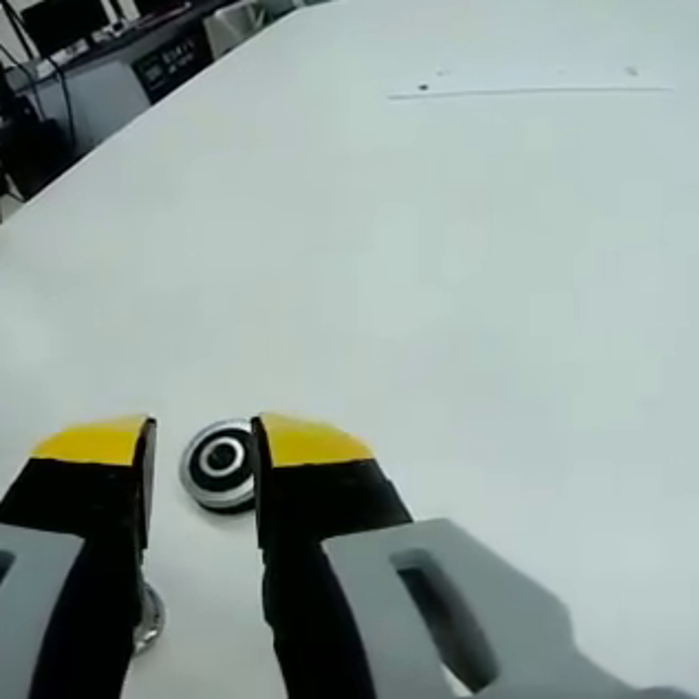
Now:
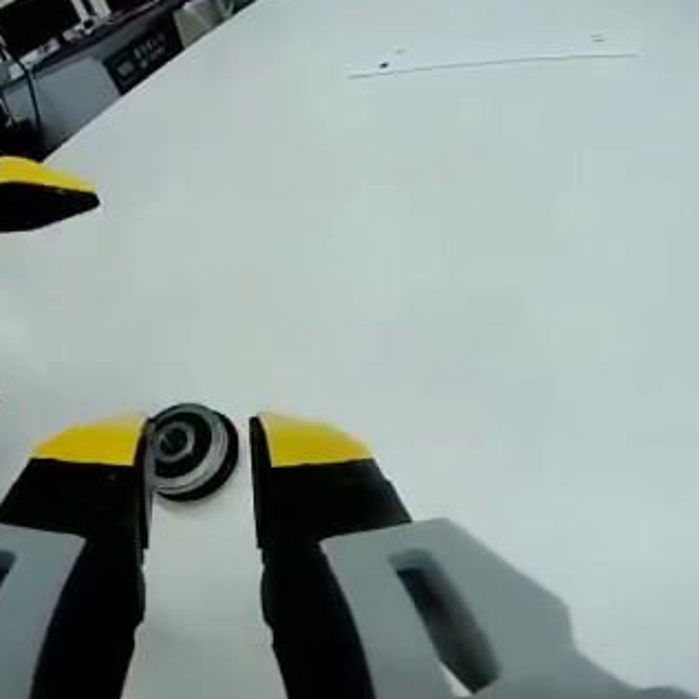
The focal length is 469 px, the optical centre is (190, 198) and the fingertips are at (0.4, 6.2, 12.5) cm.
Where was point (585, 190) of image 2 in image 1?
[612, 223]
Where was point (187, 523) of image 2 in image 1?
[230, 536]
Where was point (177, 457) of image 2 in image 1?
[224, 472]
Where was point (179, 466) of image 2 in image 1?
[226, 481]
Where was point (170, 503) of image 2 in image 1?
[212, 516]
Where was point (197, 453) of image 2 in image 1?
[244, 468]
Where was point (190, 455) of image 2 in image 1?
[238, 471]
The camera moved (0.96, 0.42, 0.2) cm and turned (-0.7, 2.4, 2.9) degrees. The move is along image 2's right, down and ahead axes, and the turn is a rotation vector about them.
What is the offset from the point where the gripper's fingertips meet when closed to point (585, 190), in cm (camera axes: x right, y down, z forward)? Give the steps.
Match in image 1: (612, 223)
Lens distortion: too large to triangulate
Depth ≈ 18.5 cm
Right of the camera ≈ 21.2 cm
Down from the camera ≈ -0.4 cm
Offset = (right, down, depth) - fingertips = (21.2, -0.4, 18.5) - (0.4, 6.2, 12.5) = (20.8, -6.6, 6.0) cm
Between the fingers? no
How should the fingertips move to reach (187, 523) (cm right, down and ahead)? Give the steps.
Match in image 1: (230, 536)
Lens distortion: too large to triangulate
Depth ≈ 15.3 cm
Right of the camera ≈ -0.1 cm
Down from the camera ≈ 12.8 cm
Offset = (right, down, depth) - fingertips = (-0.1, 12.8, 15.3) - (0.4, 6.2, 12.5) = (-0.5, 6.6, 2.8) cm
Between the fingers? no
